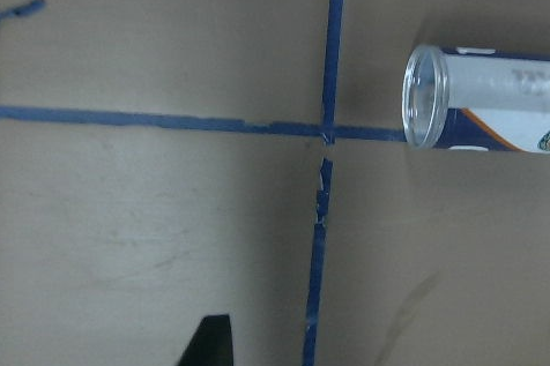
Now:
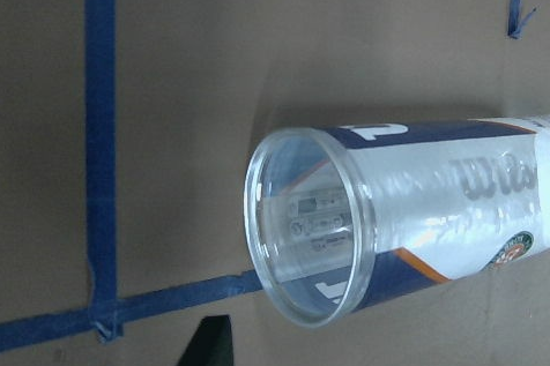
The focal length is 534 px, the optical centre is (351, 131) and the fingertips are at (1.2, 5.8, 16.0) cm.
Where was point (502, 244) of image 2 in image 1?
[549, 128]
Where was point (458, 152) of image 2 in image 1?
[521, 67]
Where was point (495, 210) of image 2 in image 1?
[542, 104]
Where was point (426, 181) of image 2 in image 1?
[490, 78]
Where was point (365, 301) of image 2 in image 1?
[445, 136]
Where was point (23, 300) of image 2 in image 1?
[293, 114]
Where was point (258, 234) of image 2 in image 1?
[408, 104]
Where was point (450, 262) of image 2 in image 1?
[504, 129]
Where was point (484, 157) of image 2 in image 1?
[543, 72]
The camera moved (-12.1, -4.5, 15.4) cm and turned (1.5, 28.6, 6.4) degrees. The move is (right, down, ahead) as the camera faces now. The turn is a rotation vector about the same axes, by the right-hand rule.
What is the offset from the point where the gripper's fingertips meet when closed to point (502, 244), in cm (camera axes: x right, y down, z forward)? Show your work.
In image 1: (549, 128)
Lens distortion: small
With the camera's turn undone = (549, 128) rotated by (-1.5, -28.6, -6.4) degrees = (273, 136)
Shift in x = 273 − 502 = -229 px
Pixels from centre = 273 − 351 = -78 px
Depth = (focal length × move right − pixels from centre × move ahead) / shift = (534 × (-12.1) − (-78) × 15.4) / (-229) = (-6461.4 − (-1201.2)) / (-229) = -5260.2 / (-229) = 23.0 cm
Right of the camera = (x − centre x) × depth / focal length = (502 − 351) × 23.0 / 534 = 6.5 cm
Down from the camera = (y − centre y) × depth / focal length = (244 − 131) × 23.0 / 534 = 4.9 cm
Offset = (right, down, depth) − fingertips = (6.5, 4.9, 23.0) − (1.2, 5.8, 16.0) = (5.3, -0.9, 7.0) cm
If I closed now, would that point be between the fingertips? no
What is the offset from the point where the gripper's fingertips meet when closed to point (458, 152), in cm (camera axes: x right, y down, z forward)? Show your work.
In image 1: (521, 67)
Lens distortion: small
With the camera's turn undone = (521, 67) rotated by (-1.5, -28.6, -6.4) degrees = (241, 80)
Shift in x = 241 − 458 = -217 px
Pixels from centre = 241 − 351 = -110 px
Depth = (focal length × move right − pixels from centre × move ahead) / shift = (534 × (-12.1) − (-110) × 15.4) / (-217) = (-6461.4 − (-1694)) / (-217) = -4767.4 / (-217) = 22.0 cm
Right of the camera = (x − centre x) × depth / focal length = (458 − 351) × 22.0 / 534 = 4.4 cm
Down from the camera = (y − centre y) × depth / focal length = (152 − 131) × 22.0 / 534 = 0.9 cm
Offset = (right, down, depth) − fingertips = (4.4, 0.9, 22.0) − (1.2, 5.8, 16.0) = (3.2, -4.9, 6.0) cm
If I closed now, would that point be between the fingertips? no
